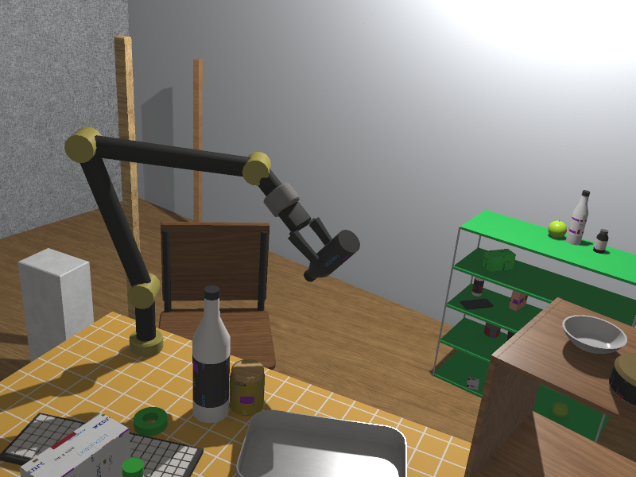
**Question:** distance from camera to the jar near (246, 387)?
A) 17.6 feet
B) 8.9 feet
C) 34.9 feet
D) 4.5 feet
**Answer:** D

**Question:** Need depth of the bottle near (334, 255) from the camera.
A) 3.2 feet
B) 4.7 feet
C) 9.9 feet
D) 6.8 feet
**Answer:** B

**Question:** Judging from the image, how far is the bottle near (334, 255) from pixel (256, 422)?
A) 2.3 feet
B) 1.3 feet
C) 7.5 feet
D) 4.2 feet
**Answer:** B

**Question:** At what distance from the camera does pixel (174, 236) appear?
A) 5.1 feet
B) 8.3 feet
**Answer:** B

**Question:** In this image, which is closer: the bowl near (594, 334) or pixel (313, 462)?
A) the bowl near (594, 334)
B) pixel (313, 462)
**Answer:** A

**Question:** From this vantage point, how far off is pixel (265, 358)?
A) 13.9 feet
B) 8.0 feet
**Answer:** B

**Question:** the depth at pixel (56, 266)?
A) 4.0 feet
B) 41.1 feet
C) 8.7 feet
D) 18.9 feet
**Answer:** C

